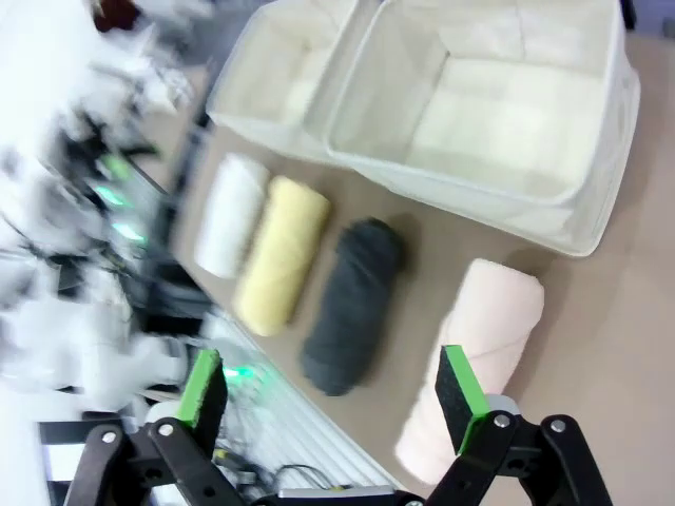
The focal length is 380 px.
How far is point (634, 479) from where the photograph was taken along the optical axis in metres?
0.228

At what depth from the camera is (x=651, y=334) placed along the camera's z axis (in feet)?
0.829

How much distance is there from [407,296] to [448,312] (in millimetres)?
59

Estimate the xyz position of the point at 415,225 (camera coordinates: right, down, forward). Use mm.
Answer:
(92, -44, 458)

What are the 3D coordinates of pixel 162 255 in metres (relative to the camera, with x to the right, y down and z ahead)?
(-0.898, -0.027, 1.811)

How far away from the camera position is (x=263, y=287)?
542 mm

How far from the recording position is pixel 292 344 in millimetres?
578

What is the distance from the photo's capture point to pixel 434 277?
42.8cm

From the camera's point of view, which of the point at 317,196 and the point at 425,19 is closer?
the point at 425,19

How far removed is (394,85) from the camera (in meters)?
0.436

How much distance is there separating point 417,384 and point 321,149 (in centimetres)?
31.1

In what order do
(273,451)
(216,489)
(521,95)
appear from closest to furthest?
(216,489) → (521,95) → (273,451)

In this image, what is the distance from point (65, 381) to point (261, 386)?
17.73 inches

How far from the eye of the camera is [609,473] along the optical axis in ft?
0.813

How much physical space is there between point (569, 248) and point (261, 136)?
45.2cm

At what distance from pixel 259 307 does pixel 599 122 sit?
47.7cm

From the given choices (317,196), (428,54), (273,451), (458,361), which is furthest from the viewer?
(273,451)

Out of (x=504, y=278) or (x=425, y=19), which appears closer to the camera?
(x=504, y=278)

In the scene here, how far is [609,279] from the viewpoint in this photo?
291 millimetres

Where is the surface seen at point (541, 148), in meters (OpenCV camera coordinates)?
(0.214, -0.119, 0.354)

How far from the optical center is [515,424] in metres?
0.091

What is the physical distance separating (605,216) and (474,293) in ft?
0.489

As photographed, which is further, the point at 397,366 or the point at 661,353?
the point at 397,366
